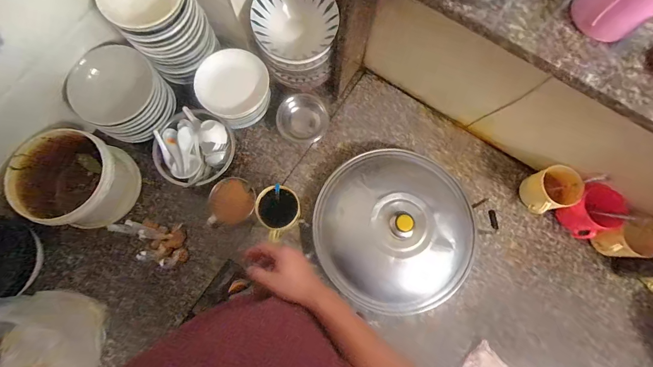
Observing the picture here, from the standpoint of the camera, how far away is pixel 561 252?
2.557 ft

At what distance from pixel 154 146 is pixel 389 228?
0.596m

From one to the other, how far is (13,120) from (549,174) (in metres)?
1.196

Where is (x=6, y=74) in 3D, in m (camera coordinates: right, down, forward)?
(-0.616, -0.210, 0.602)

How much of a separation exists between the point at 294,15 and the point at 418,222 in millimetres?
561

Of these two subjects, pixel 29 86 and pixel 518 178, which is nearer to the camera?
pixel 29 86

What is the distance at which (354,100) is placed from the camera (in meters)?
0.869

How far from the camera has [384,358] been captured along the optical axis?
0.504m

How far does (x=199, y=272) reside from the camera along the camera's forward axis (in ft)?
2.519

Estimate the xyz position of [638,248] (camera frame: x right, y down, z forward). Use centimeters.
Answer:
(73.3, 15.3, 73.5)

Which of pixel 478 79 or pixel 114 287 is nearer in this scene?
pixel 114 287

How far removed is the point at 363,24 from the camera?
67.1 cm

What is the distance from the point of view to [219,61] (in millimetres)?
731

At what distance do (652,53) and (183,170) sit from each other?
864 millimetres

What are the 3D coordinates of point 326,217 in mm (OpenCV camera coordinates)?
(-1, 82, 761)

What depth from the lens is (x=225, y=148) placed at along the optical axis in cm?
77.9

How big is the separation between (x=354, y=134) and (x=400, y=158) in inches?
6.15

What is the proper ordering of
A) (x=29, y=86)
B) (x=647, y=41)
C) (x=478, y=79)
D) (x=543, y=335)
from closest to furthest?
1. (x=647, y=41)
2. (x=29, y=86)
3. (x=543, y=335)
4. (x=478, y=79)

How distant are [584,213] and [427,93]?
0.511 m

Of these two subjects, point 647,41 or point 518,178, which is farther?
point 518,178

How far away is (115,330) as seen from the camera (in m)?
0.737

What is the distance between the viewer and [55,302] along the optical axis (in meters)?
0.627

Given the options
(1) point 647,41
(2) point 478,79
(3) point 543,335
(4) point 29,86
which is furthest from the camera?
(2) point 478,79
